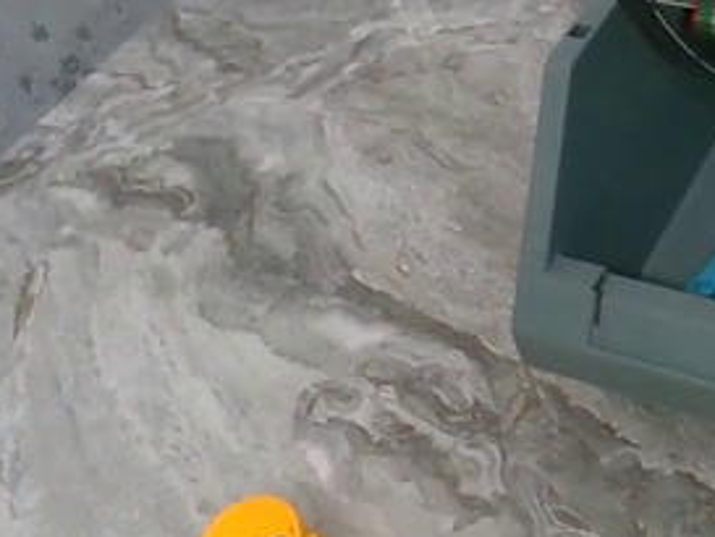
Where along the depth axis is the bench at pixel 202,179, counting from the camera? Answer in a sentence.
From the lens, the bench at pixel 202,179 is about 55.6 centimeters away.
is the spot at pixel 454,386 further away than 60 centimeters from cam
True or false?
False.
Is the spot at pixel 443,402 more remote from the camera than the spot at pixel 111,45? True or false?
False.
Which is at a greater distance from the camera, the spot at pixel 608,27 or the spot at pixel 92,64? Answer in a sentence.
Seen from the camera, of the spot at pixel 608,27 and the spot at pixel 92,64 the further one is the spot at pixel 92,64.
Tell me how far it is between the bench at pixel 202,179 and the spot at pixel 92,64. Answer in a sentence.
The bench at pixel 202,179 and the spot at pixel 92,64 are 22.7 centimeters apart.
